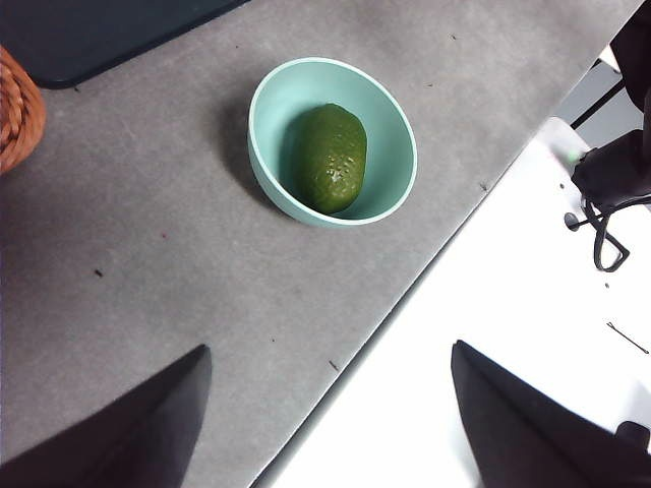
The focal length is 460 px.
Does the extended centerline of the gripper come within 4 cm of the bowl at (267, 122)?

No

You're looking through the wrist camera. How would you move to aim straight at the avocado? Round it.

0 cm to the left, then 2 cm up

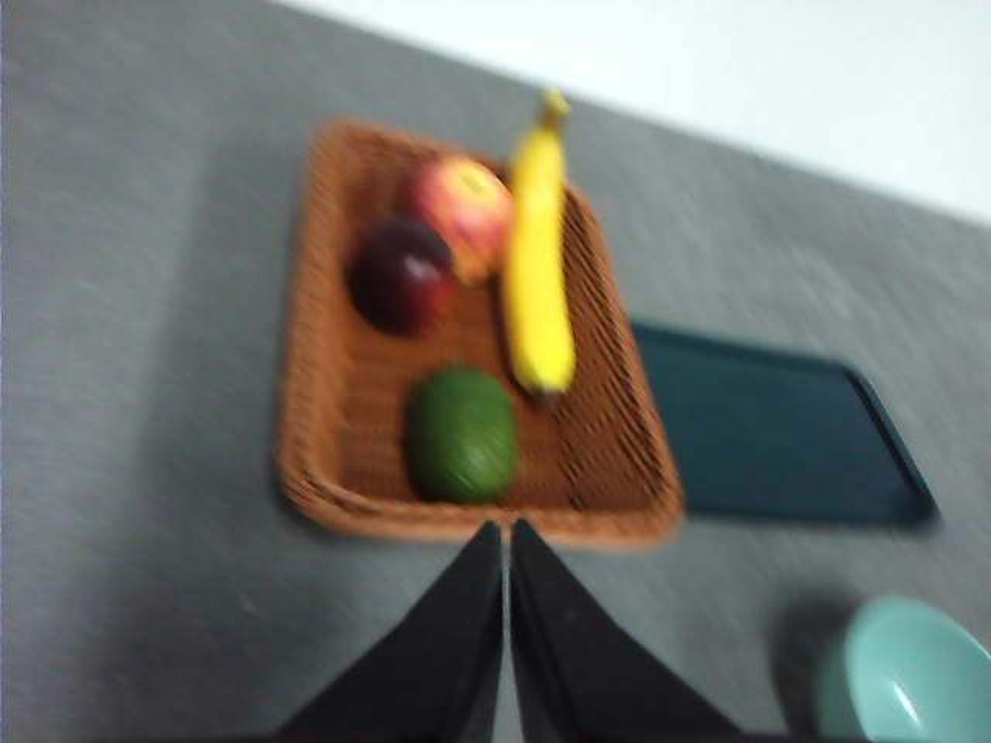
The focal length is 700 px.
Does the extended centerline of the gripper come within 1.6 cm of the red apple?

No

